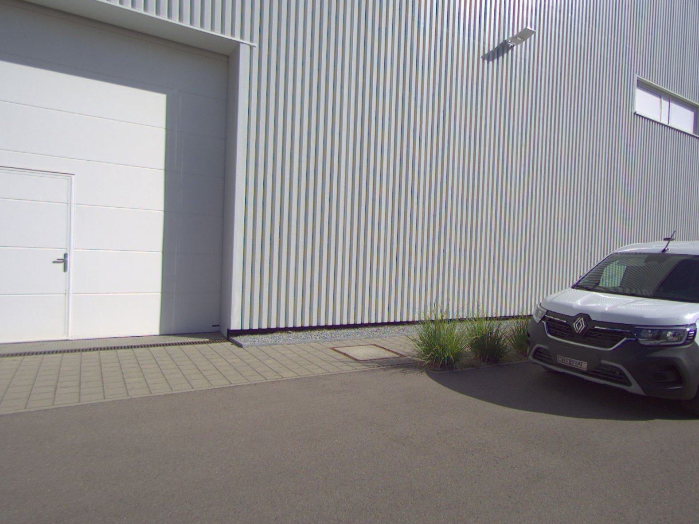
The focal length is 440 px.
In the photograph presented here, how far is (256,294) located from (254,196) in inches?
58.0

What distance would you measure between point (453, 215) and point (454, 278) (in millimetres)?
1277

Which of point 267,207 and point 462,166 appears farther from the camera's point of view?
point 462,166

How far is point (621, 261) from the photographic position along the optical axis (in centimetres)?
591

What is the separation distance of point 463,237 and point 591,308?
472 cm

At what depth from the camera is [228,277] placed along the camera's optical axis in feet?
22.3

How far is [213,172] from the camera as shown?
23.4 feet

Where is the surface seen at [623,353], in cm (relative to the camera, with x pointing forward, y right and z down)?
(426, 266, 86)

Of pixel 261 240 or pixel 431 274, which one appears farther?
pixel 431 274

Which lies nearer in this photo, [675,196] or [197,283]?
[197,283]

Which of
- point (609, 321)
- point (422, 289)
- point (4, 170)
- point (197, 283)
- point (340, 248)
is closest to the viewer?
point (609, 321)

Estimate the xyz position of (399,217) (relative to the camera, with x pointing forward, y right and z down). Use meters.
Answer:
(8.33, 0.94, -0.82)

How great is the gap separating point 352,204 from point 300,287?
170cm

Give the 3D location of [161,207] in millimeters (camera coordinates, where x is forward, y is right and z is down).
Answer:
(6722, -2909, -808)

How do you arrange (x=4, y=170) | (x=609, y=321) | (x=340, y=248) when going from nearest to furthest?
(x=609, y=321) < (x=4, y=170) < (x=340, y=248)

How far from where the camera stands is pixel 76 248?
613 cm

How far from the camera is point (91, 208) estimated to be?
6.23 metres

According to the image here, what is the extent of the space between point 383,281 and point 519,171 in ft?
14.8

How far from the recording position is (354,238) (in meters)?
7.83

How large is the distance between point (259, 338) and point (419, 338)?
2472 millimetres

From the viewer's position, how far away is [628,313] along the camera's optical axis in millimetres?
4406

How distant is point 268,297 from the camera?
698 cm

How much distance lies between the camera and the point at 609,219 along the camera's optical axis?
1214 centimetres
